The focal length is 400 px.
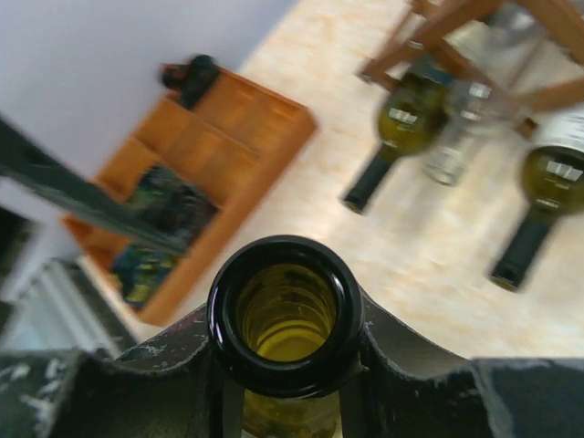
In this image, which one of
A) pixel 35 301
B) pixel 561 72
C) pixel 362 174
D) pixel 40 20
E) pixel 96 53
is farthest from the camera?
pixel 35 301

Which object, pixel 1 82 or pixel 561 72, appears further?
pixel 1 82

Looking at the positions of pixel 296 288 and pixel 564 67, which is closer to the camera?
pixel 296 288

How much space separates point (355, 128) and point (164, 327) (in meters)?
0.37

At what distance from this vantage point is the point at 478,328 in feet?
1.25

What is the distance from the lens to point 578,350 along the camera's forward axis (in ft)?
1.12

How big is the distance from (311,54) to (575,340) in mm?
517

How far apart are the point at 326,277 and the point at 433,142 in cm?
34.1

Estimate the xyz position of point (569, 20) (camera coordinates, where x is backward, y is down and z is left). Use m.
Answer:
(-0.260, -0.135, -0.189)

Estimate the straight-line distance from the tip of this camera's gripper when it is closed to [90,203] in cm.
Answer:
10.6

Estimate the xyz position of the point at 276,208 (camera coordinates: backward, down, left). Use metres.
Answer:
(-0.533, -0.014, 0.021)

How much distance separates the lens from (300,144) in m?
0.54

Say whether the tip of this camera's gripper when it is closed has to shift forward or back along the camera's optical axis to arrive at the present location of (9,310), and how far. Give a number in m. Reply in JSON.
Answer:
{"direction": "forward", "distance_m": 0.060}

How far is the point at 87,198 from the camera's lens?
186mm

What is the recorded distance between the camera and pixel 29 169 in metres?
0.17

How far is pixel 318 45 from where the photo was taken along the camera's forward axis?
24.60 inches

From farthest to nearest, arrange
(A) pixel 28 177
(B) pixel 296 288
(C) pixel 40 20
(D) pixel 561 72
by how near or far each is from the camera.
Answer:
(C) pixel 40 20
(D) pixel 561 72
(A) pixel 28 177
(B) pixel 296 288

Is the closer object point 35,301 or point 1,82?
point 1,82

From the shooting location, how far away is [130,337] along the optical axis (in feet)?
1.79

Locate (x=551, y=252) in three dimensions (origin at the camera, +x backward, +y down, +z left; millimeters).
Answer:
(-381, 33, -259)

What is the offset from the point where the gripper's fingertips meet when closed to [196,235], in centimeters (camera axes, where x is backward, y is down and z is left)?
(-34.7, 0.0, 12.0)

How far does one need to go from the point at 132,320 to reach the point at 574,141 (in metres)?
0.55

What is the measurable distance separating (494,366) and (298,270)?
71 mm

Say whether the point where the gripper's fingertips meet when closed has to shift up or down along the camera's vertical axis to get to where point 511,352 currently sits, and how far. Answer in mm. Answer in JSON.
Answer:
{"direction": "down", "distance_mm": 105}

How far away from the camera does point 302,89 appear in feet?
1.97

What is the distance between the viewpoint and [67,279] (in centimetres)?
63.1

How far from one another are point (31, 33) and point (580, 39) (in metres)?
0.59
